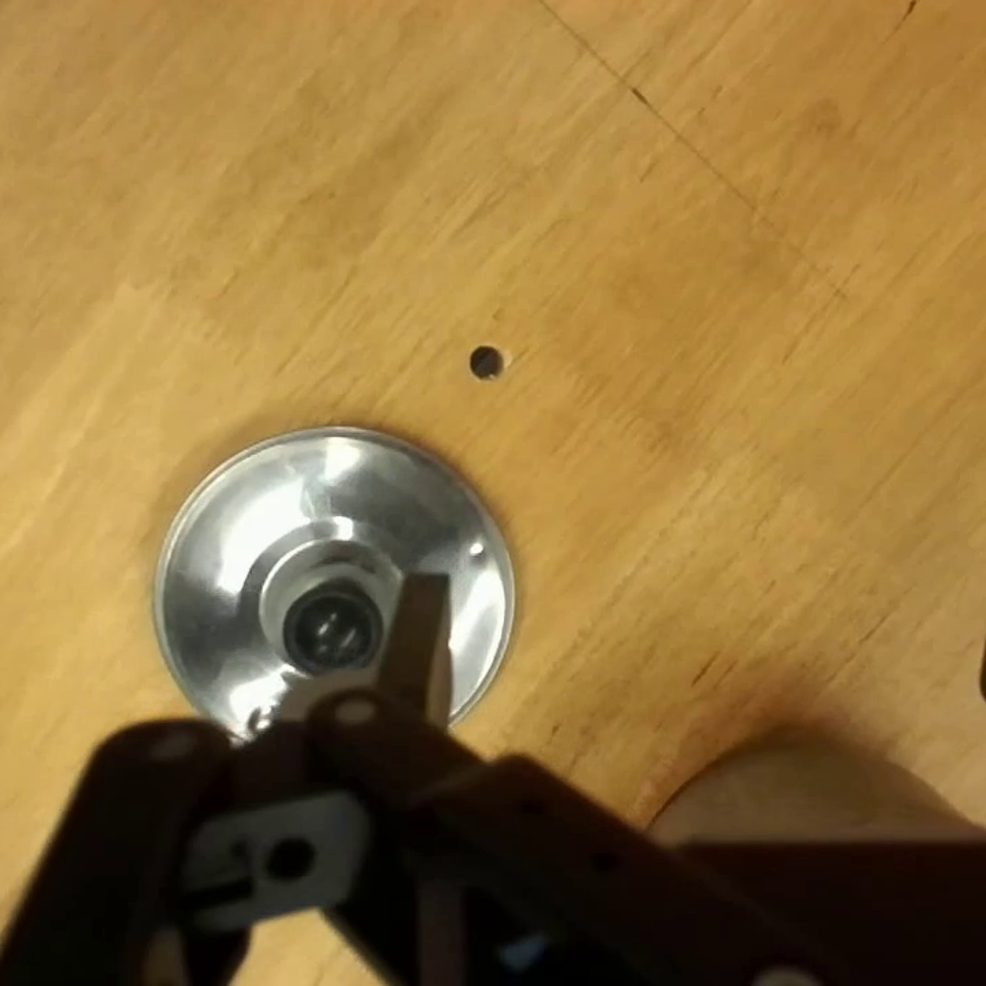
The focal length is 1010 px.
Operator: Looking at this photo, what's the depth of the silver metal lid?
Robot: about 0.260 metres
